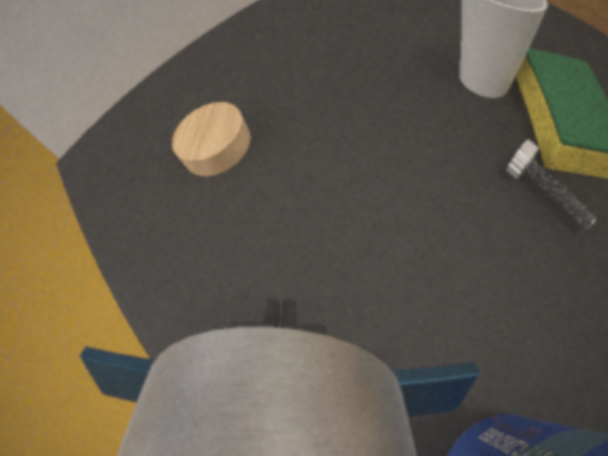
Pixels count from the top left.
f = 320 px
Guess how far the cup at 496,30 is from the lens.
Answer:
17.3 centimetres
Is it more than 40 centimetres from the camera to the cylinder at 212,139? True or false?
Answer:
False
How far from the camera would you say the can at 540,455 is?
Answer:
7.1 centimetres
Determine whether the spot at pixel 38,311 is located at a distance greater than 50 centimetres from the camera. True or false?
Answer:
True
How far back from the lens is the bolt at 567,199?
Answer:
17.0 centimetres
does the spot at pixel 532,286 exceed 7.5 centimetres in distance from the camera
True or false?
Answer:
True
